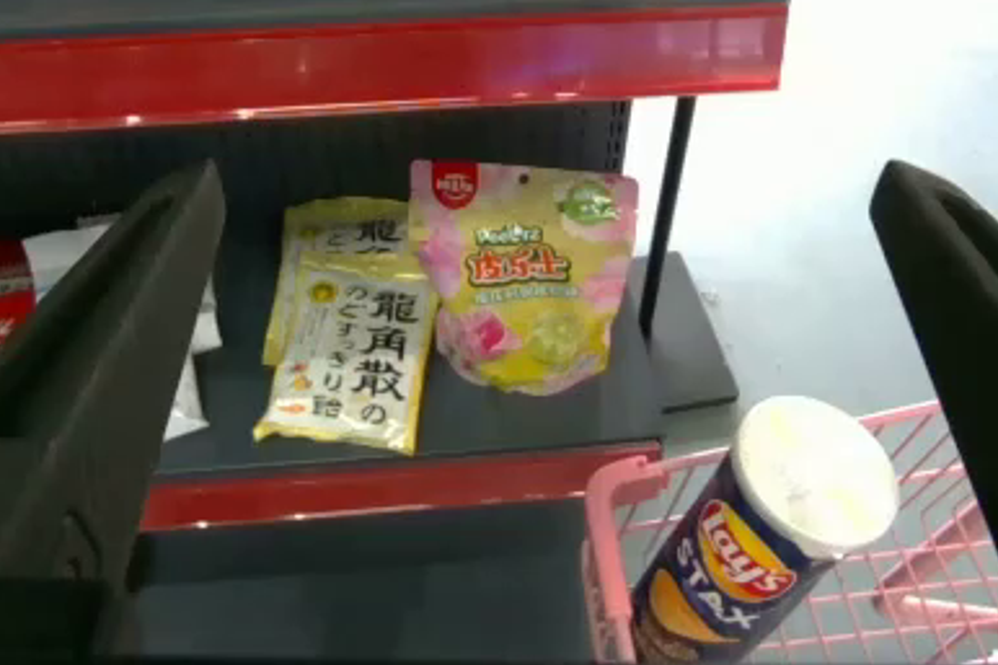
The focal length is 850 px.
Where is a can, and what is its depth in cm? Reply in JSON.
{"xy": [795, 505], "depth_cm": 34.6}
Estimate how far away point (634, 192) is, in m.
0.622
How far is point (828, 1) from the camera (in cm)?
211.8
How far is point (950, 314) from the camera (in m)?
0.103
